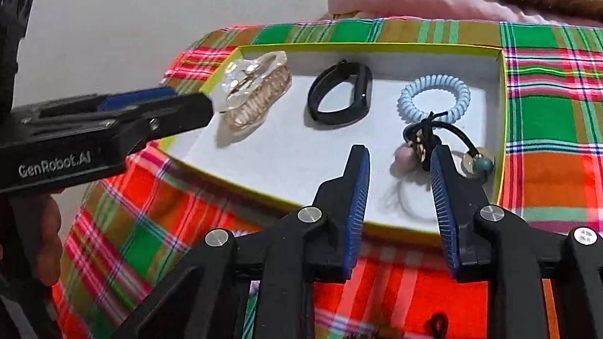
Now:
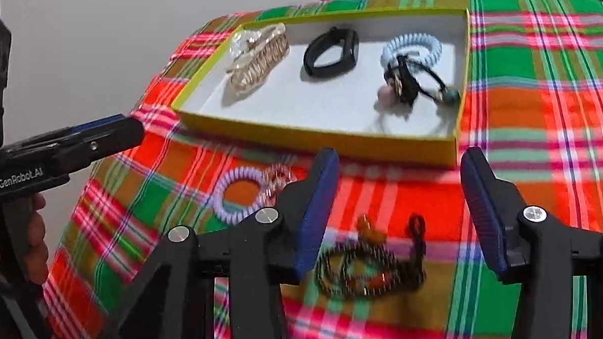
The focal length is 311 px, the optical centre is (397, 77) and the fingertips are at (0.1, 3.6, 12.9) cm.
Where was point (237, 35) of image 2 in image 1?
[232, 64]
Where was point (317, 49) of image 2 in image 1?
[323, 87]
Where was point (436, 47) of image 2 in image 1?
[464, 93]
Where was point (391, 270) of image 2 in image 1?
out of view
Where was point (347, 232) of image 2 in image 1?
[359, 322]
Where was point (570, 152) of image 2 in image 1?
out of view
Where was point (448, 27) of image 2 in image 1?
[478, 69]
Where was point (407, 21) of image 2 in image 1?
[429, 59]
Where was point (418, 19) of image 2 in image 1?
[443, 58]
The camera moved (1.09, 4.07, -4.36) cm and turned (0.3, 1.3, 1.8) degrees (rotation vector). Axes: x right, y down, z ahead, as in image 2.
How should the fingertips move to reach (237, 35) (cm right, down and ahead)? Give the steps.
Same point in image 1: (232, 64)
Lens distortion: too large to triangulate
Estimated depth: about 30.3 cm
Right of the camera: about -17.4 cm
Down from the camera: about -4.5 cm
From the fingertips = (right, down, depth) - fingertips = (-17.4, -4.5, 30.3) - (0.1, 3.6, 12.9) = (-17.5, -8.1, 17.4) cm
If I closed now, would that point be between the fingertips? no
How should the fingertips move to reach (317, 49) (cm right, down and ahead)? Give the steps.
Same point in image 1: (323, 87)
Lens distortion: small
Without the rotation = (323, 87) rotated by (-0.3, -1.3, -1.8) degrees = (316, 91)
Disparity in y = 91 - 49 = 42 px
Pixels from centre = 91 - 77 = 14 px
Depth = (focal length * move down - pixels from centre * move ahead) / disparity = (311 * 4.07 - 14 * (-4.36)) / 42 = (1265.77 - (-61.04)) / 42 = 1326.81 / 42 = 31.6 cm
Right of the camera: about -8.4 cm
Down from the camera: about -2.9 cm
From the fingertips = (right, down, depth) - fingertips = (-8.4, -2.9, 31.6) - (0.1, 3.6, 12.9) = (-8.5, -6.5, 18.7) cm
If I closed now, would that point be between the fingertips? no
